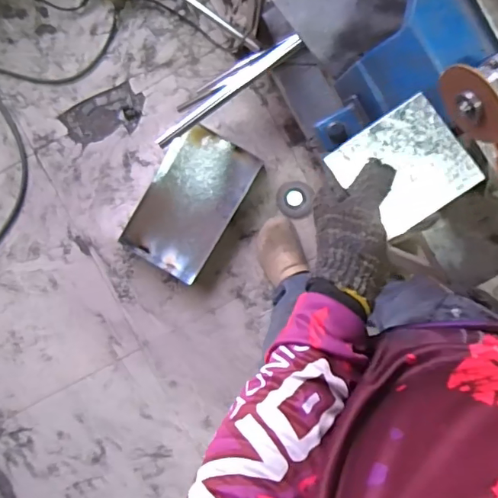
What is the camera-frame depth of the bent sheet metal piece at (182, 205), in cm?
126.0
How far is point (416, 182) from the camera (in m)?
0.464
